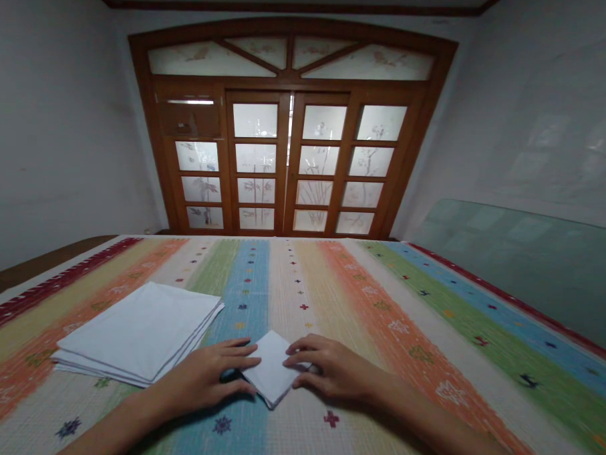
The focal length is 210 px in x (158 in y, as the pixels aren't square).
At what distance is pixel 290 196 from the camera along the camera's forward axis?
7.711 feet

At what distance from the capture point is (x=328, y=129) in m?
2.043

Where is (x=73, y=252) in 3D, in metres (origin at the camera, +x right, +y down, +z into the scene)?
(-0.868, 0.127, 0.678)

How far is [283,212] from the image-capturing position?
243.6 cm

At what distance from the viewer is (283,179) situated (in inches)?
87.54

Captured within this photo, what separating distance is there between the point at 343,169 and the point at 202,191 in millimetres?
1568

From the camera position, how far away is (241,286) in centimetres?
56.3

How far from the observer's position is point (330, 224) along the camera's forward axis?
8.745 feet

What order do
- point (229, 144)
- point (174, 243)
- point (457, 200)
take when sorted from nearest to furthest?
point (174, 243), point (229, 144), point (457, 200)

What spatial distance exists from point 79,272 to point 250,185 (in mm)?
1847

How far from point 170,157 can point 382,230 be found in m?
2.633

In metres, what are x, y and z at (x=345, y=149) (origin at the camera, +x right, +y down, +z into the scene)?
(0.411, -1.035, 2.164)

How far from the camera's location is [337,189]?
2.402 metres

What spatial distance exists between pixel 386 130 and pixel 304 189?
1017mm

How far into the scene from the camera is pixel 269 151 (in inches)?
82.18

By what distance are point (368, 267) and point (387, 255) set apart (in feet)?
0.539

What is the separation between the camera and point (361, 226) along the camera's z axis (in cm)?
266.7

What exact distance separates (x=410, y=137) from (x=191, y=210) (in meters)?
2.501

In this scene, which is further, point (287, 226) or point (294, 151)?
point (287, 226)

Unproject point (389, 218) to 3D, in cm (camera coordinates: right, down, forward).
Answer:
(101.4, -14.6, 263.4)

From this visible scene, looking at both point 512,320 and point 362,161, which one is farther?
point 362,161

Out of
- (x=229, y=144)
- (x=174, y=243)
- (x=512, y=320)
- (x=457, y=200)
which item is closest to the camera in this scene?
(x=512, y=320)

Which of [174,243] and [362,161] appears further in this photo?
[362,161]
